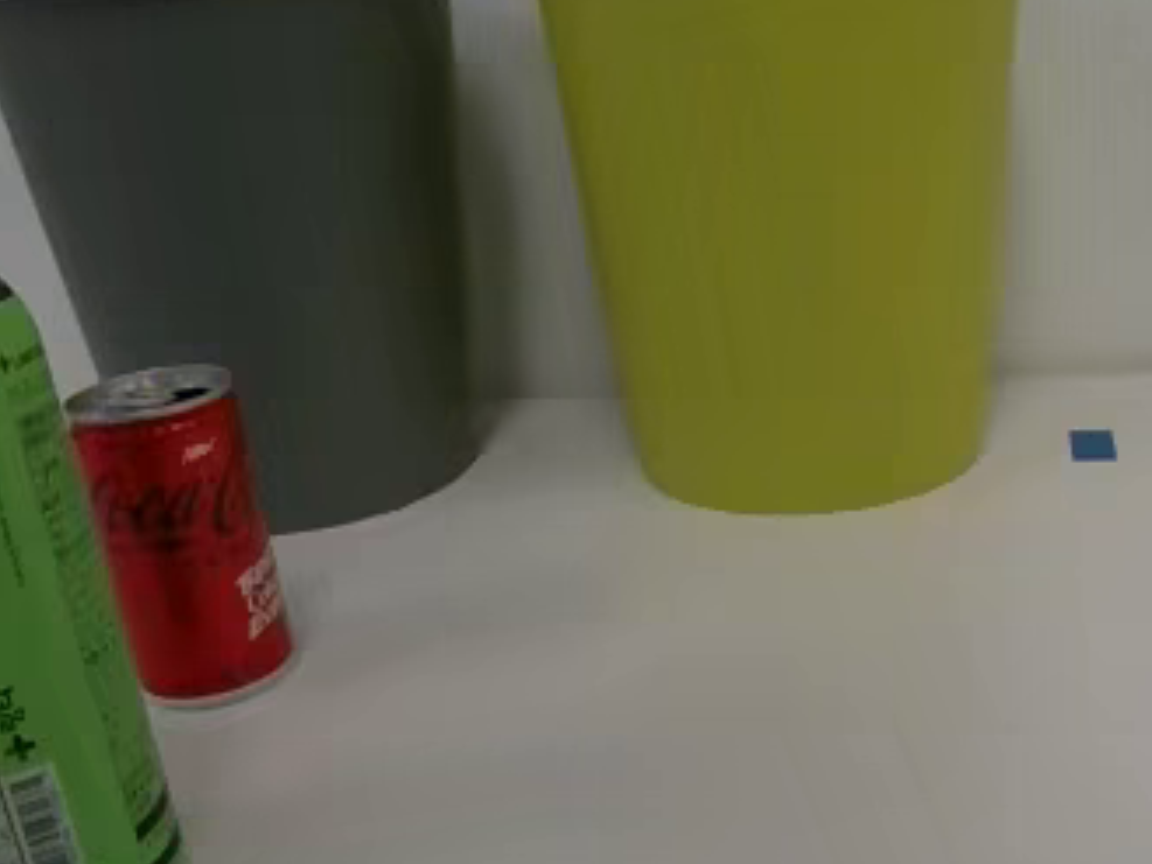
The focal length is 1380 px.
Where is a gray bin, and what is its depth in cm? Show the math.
Pixel: (295, 187)
Opposite edges: (65, 271), (456, 234)
Size in pixels = √((456 − 65)² + (271 − 234)²) = 393 px
Actual size ≈ 16.1 cm
Distance from the camera = focal length × actual size / size in pixels = 1380 × 16.1 / 393 = 56.5 cm
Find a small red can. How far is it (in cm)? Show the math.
Pixel: (166, 477)
Opposite edges: (143, 373), (224, 696)
Size in pixels = √((224 − 143)² + (696 − 373)²) = 333 px
Actual size ≈ 11.0 cm
Distance from the camera = focal length × actual size / size in pixels = 1380 × 11.0 / 333 = 45.6 cm
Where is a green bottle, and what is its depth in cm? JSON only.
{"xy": [22, 764], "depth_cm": 32.0}
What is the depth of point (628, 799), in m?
0.393
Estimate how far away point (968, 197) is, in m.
0.545
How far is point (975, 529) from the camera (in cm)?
54.5
